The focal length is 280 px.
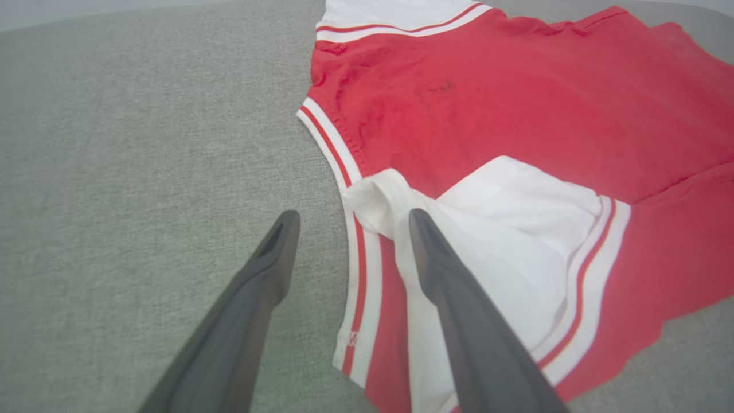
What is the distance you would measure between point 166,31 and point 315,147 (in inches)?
7.36

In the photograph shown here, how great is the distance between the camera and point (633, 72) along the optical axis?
23.2cm

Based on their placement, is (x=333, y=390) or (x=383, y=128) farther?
(x=383, y=128)

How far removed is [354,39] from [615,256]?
216mm

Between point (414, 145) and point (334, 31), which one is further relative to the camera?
point (334, 31)

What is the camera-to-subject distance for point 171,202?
148 millimetres

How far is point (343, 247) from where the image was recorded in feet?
0.47

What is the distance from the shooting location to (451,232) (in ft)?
0.42

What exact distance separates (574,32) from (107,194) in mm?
387

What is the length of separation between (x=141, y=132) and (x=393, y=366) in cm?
19.4

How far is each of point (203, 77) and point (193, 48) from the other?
0.136 feet

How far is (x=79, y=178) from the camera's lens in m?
0.15

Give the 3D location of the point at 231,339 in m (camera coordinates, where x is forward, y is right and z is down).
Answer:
(0.062, -0.030, 0.032)

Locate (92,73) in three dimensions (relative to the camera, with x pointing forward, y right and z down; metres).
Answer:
(0.197, -0.203, -0.091)

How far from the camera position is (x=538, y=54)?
23.4cm

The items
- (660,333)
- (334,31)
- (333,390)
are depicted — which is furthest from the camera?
(334,31)

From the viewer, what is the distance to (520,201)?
0.15 meters

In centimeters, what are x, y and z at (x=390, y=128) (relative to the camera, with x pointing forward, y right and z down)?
(17.8, 1.5, -4.3)

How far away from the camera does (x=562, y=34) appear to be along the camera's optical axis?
0.835ft

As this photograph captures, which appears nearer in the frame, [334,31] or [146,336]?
[146,336]

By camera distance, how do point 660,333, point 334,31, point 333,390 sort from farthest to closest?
point 334,31 → point 660,333 → point 333,390

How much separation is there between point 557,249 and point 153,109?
9.96 inches

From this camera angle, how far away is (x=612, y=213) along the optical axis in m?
0.15
